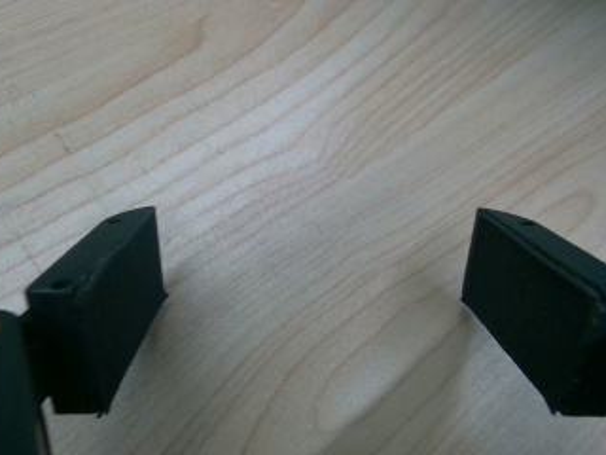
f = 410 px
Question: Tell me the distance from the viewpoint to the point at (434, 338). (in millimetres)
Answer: The point at (434, 338) sits about 102 millimetres away.

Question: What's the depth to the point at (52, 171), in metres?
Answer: Looks like 0.114 metres.

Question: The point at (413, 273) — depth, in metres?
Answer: Roughly 0.109 metres from the viewpoint.

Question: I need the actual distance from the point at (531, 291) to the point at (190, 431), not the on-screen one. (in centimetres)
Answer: About 7.4 centimetres, straight-line.

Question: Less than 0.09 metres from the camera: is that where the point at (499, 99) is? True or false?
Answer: False.

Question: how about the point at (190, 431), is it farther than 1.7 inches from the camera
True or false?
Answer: True.

